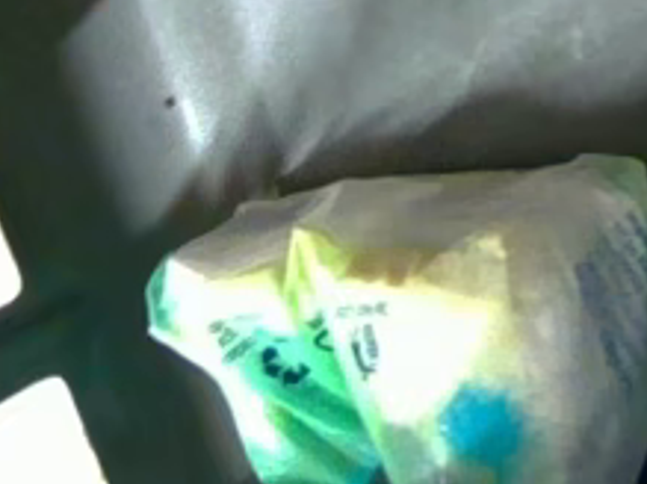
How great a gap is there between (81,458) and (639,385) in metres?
0.072

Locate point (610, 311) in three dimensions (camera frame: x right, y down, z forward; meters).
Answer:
(0.023, 0.006, 0.075)

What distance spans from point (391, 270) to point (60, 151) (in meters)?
0.061

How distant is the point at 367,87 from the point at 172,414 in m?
0.052

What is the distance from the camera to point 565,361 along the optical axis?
0.070 m

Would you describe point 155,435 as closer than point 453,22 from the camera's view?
No

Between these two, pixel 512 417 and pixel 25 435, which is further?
pixel 25 435

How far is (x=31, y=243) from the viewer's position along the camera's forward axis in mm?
121

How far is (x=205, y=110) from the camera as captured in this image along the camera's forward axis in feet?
0.380

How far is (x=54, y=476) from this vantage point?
0.399ft

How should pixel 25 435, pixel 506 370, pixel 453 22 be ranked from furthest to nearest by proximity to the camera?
1. pixel 25 435
2. pixel 453 22
3. pixel 506 370

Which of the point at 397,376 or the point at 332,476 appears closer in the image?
the point at 397,376

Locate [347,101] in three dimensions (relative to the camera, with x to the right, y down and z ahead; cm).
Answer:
(0.3, -1.5, 10.5)

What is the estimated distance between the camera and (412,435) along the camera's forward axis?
0.243ft

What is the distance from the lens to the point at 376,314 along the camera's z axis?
7.4 cm

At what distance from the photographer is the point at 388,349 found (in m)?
0.074

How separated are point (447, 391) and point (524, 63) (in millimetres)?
36

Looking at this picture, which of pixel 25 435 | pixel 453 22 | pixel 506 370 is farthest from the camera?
pixel 25 435

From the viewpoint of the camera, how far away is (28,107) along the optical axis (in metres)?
0.119

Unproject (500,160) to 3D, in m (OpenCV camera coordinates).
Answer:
(0.018, -0.008, 0.097)

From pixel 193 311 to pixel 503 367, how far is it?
0.038 m

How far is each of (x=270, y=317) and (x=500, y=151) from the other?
0.028 meters

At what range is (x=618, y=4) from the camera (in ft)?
0.274
